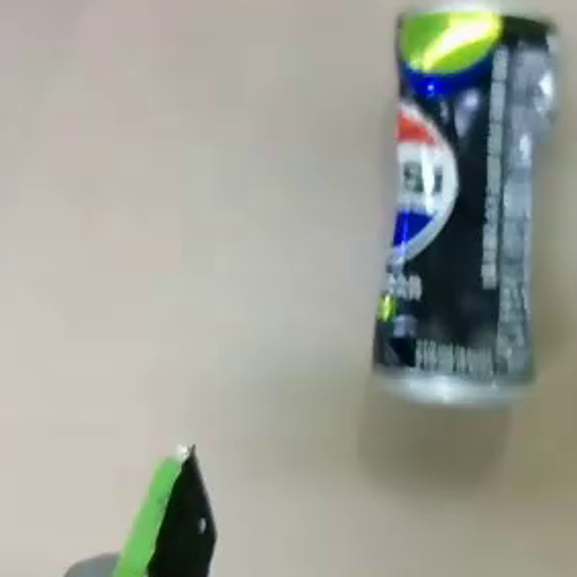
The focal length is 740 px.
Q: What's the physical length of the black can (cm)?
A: 11.5 centimeters end to end.
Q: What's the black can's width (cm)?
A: 4.1 centimeters, roughly.
